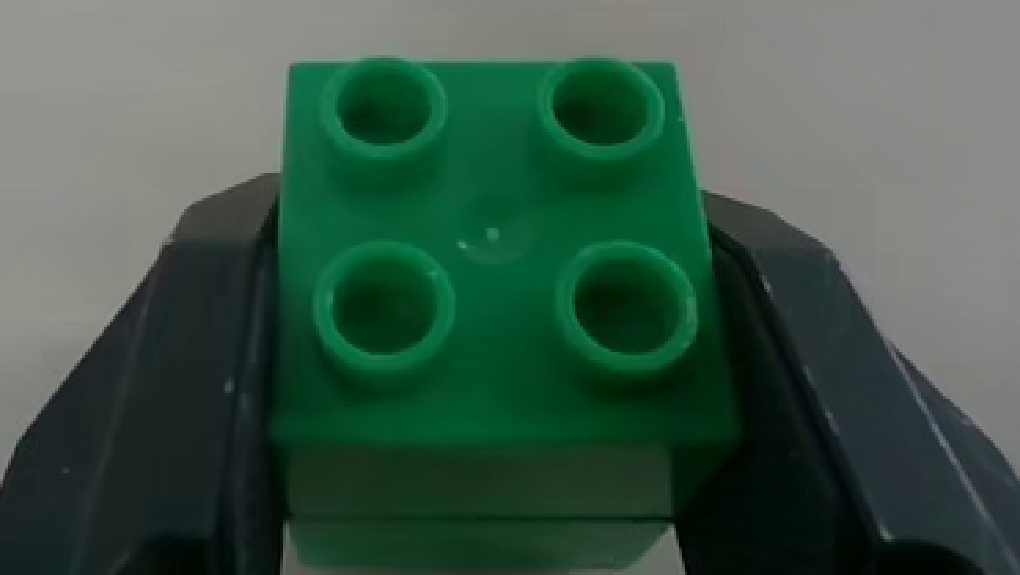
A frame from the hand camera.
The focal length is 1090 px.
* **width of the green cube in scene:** 0.030 m
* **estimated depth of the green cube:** 0.075 m
